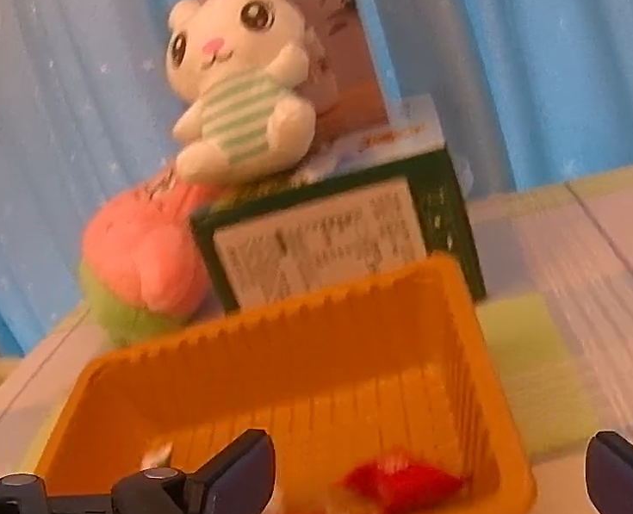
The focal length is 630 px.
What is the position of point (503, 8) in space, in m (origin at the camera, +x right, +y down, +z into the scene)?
(0.205, -0.290, 0.683)

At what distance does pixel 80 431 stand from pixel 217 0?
34.1 cm

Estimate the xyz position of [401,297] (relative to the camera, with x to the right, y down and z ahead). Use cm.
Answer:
(5.3, 2.5, 40.0)

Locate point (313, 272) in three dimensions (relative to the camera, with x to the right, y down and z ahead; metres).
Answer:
(-0.002, 0.012, 0.485)

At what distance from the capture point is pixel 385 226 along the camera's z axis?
0.465 m

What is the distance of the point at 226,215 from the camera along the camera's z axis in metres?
0.480

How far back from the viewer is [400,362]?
41.2 centimetres

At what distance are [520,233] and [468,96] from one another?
0.611 ft

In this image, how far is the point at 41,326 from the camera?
1328 mm

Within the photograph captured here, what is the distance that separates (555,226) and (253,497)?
506 millimetres

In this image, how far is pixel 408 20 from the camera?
654 mm

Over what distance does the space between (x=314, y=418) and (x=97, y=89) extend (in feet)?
2.285

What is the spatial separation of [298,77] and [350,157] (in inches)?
2.97

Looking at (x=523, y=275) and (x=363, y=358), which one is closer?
(x=363, y=358)

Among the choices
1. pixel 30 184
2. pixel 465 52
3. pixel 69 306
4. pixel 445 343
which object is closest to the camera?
pixel 445 343

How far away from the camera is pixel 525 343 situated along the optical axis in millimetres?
413

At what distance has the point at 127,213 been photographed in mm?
604

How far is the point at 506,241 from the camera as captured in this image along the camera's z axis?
0.563 metres

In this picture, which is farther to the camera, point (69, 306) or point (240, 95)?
point (69, 306)

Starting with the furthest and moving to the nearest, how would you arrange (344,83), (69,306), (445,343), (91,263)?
(69,306) > (91,263) > (344,83) > (445,343)

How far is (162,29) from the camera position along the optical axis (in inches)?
34.05

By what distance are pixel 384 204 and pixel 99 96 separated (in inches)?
24.75

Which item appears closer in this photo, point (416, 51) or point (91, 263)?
point (91, 263)
